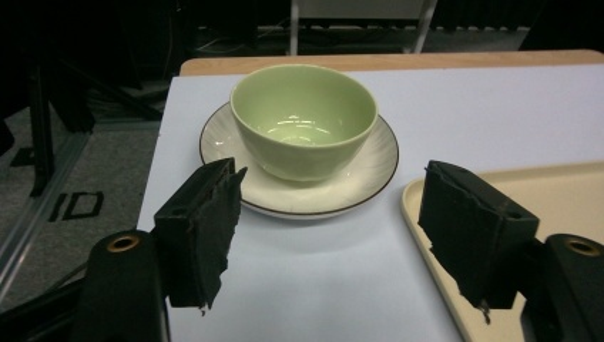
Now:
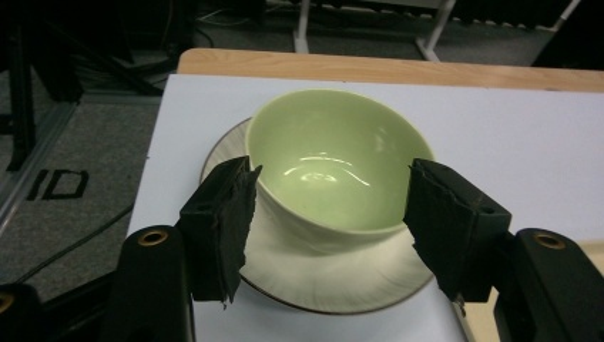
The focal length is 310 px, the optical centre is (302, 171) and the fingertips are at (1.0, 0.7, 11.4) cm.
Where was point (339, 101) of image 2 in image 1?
[308, 76]
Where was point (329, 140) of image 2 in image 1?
[302, 107]
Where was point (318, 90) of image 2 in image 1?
[288, 66]
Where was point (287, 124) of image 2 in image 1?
[263, 94]
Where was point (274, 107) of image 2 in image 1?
[249, 81]
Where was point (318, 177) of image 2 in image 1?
[295, 138]
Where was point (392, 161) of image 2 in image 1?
[357, 122]
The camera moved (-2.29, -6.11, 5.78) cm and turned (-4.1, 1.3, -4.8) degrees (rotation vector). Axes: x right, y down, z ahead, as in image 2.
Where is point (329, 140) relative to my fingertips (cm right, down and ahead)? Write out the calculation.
In image 1: (302, 107)
Lens distortion: small
Without the rotation = (302, 107) rotated by (4.1, -1.3, 4.8) degrees = (301, 83)
Parallax in y = 83 - 140 = -57 px
Pixels from centre = 83 - 171 = -88 px
Depth = (focal length * move down - pixels from centre * move ahead) / parallax = (310 * (-6.11) - (-88) * 5.78) / (-57) = (-1894.1 - (-508.64)) / (-57) = -1385.46 / (-57) = 24.3 cm
Right of the camera = (x - centre x) * depth / focal length = (329 - 302) * 24.3 / 310 = 2.1 cm
Down from the camera = (y - centre y) * depth / focal length = (140 - 171) * 24.3 / 310 = -2.4 cm
Offset = (right, down, depth) - fingertips = (2.1, -2.4, 24.3) - (1.0, 0.7, 11.4) = (1.1, -3.1, 12.9) cm
Between the fingers? no
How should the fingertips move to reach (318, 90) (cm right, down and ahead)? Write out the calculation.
In image 1: (288, 66)
Lens distortion: small
Without the rotation = (288, 66) rotated by (4.1, -1.3, 4.8) degrees = (291, 39)
Parallax in y = 39 - 90 = -51 px
Pixels from centre = 39 - 171 = -132 px
Depth = (focal length * move down - pixels from centre * move ahead) / parallax = (310 * (-6.11) - (-132) * 5.78) / (-51) = (-1894.1 - (-762.96)) / (-51) = -1131.14 / (-51) = 22.2 cm
Right of the camera = (x - centre x) * depth / focal length = (318 - 302) * 22.2 / 310 = 1.1 cm
Down from the camera = (y - centre y) * depth / focal length = (90 - 171) * 22.2 / 310 = -5.8 cm
Offset = (right, down, depth) - fingertips = (1.1, -5.8, 22.2) - (1.0, 0.7, 11.4) = (0.1, -6.5, 10.8) cm
Between the fingers? no
